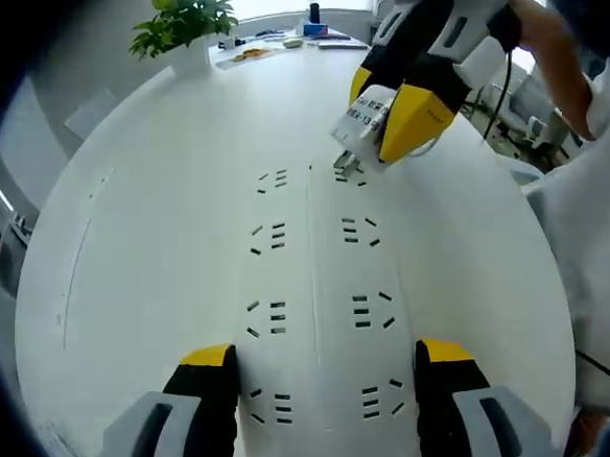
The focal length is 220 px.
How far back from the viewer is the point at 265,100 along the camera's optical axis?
0.289 metres

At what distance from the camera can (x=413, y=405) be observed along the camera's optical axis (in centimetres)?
7.0

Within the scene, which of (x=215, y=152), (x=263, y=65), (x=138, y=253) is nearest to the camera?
(x=138, y=253)

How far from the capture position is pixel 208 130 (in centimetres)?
25.7

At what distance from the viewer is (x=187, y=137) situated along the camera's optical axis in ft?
0.851

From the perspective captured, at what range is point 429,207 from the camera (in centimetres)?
16.1

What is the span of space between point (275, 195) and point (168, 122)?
326 millimetres

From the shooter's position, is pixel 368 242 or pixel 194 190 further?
pixel 194 190

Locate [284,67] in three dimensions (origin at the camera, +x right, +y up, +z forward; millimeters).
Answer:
(-52, 360, 395)

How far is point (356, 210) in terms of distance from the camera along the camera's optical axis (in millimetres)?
135

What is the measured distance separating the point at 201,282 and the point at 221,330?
3.9 cm

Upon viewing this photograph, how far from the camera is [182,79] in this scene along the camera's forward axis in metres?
0.511

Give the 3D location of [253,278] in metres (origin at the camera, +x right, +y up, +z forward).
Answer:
(-0.028, -0.027, 0.116)

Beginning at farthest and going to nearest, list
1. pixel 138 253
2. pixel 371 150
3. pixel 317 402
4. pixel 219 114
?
pixel 219 114, pixel 138 253, pixel 371 150, pixel 317 402

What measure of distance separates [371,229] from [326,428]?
0.362 ft

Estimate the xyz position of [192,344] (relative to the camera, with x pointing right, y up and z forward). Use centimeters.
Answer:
(-7.7, -7.6, 11.9)

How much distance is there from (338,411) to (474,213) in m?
0.186

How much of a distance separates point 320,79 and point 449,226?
12.88 inches

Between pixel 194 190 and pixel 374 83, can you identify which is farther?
pixel 194 190

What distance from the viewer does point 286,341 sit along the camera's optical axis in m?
0.093

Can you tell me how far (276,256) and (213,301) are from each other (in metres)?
0.059

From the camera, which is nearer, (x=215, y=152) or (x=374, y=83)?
(x=374, y=83)

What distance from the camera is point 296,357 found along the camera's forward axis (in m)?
0.088
